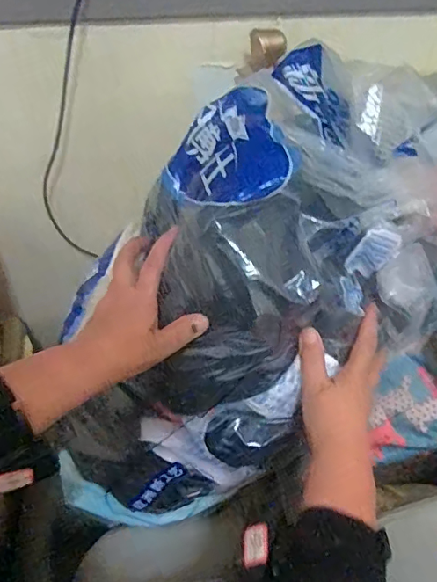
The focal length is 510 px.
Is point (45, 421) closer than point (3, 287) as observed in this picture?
Yes

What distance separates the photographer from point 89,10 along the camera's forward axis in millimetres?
671

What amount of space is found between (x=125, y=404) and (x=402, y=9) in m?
0.688

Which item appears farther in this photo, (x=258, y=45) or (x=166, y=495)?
(x=258, y=45)

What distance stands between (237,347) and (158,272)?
0.329 feet

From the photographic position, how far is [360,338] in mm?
457

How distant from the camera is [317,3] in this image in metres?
0.725

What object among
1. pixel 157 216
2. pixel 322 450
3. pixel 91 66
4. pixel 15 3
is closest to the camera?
pixel 322 450

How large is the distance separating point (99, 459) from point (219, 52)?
0.576 m

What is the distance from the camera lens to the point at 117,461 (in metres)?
0.506

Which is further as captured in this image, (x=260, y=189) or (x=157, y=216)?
(x=157, y=216)

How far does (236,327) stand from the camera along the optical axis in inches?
16.41

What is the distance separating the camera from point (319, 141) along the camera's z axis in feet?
1.474

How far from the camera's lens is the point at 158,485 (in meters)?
0.509

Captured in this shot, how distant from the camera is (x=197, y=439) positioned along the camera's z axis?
472 millimetres

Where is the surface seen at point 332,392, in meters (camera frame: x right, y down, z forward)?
(0.098, 0.088, 0.421)

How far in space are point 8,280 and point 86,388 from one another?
58.0cm

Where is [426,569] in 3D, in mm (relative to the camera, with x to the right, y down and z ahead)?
(158, 212, 364)

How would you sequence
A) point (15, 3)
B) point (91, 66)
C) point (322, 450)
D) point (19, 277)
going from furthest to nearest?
point (19, 277)
point (91, 66)
point (15, 3)
point (322, 450)

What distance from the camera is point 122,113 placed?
2.611ft

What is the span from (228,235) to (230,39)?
45.8 cm

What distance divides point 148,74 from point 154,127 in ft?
0.275

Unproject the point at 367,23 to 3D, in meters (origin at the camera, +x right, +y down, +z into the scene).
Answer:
(0.221, -0.390, 0.764)
